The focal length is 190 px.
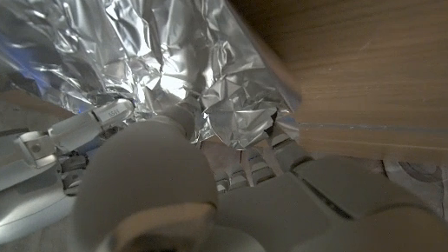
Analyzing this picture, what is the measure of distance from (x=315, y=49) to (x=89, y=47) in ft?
0.518

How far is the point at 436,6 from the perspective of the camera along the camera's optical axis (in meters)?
0.105

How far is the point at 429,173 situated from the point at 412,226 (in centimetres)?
55.3

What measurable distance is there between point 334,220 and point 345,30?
114 millimetres

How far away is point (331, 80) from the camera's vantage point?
0.186 metres

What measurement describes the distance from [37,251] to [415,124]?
1.133 metres

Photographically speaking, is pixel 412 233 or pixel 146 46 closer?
pixel 412 233

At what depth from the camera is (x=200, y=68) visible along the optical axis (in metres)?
0.129

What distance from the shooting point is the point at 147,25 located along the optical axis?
0.115m

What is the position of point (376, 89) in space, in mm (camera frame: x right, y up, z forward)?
(138, 30, 191)

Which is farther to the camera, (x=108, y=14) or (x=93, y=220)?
(x=108, y=14)

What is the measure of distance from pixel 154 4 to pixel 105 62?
58mm

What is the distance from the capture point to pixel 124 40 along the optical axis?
4.83 inches

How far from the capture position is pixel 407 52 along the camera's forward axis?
139mm

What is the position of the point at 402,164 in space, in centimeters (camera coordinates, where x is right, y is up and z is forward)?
(39.7, -8.2, 45.9)

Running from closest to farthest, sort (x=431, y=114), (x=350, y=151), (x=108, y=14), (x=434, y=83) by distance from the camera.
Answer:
(x=108, y=14)
(x=434, y=83)
(x=431, y=114)
(x=350, y=151)

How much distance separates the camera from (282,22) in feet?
0.416

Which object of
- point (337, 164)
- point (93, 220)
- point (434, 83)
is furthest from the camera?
point (434, 83)

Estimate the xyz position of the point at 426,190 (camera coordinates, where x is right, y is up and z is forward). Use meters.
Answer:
(0.420, -0.126, 0.428)

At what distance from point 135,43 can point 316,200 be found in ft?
0.415

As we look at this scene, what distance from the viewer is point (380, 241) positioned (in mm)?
47

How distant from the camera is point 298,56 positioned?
0.158m

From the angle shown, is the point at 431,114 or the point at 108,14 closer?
the point at 108,14
